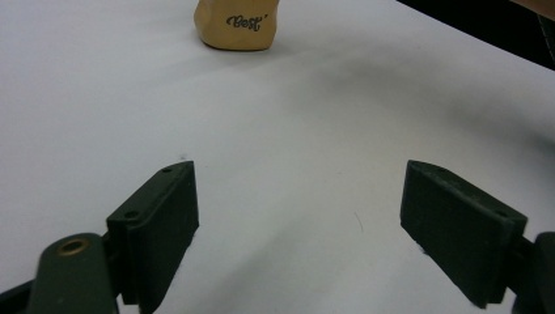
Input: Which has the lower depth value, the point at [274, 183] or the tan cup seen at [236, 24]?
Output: the point at [274, 183]
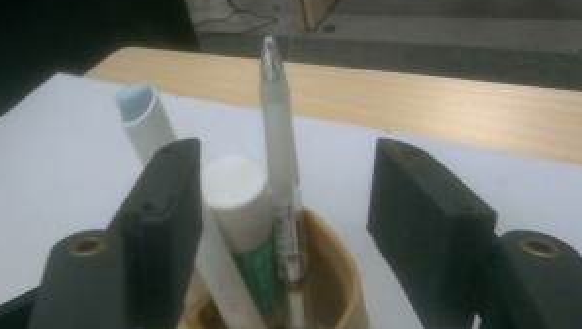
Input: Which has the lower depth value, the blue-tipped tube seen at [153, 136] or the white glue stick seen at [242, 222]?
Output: the blue-tipped tube
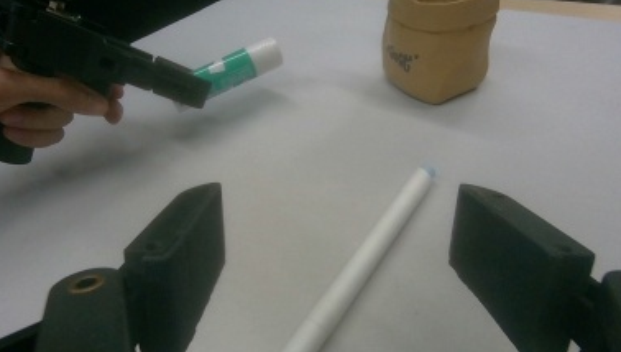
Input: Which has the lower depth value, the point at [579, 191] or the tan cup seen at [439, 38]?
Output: the point at [579, 191]
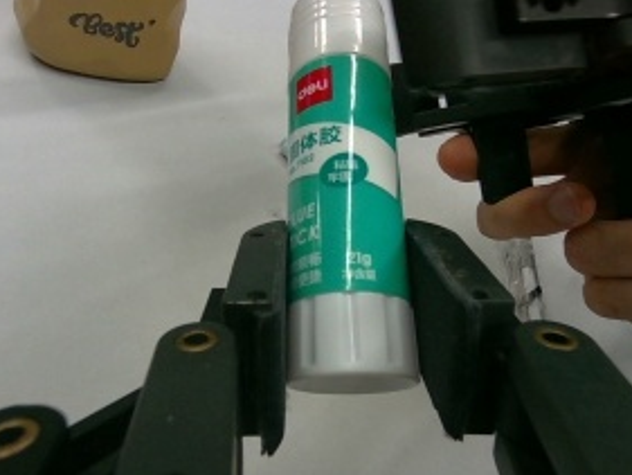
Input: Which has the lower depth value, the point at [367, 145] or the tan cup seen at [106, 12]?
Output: the point at [367, 145]
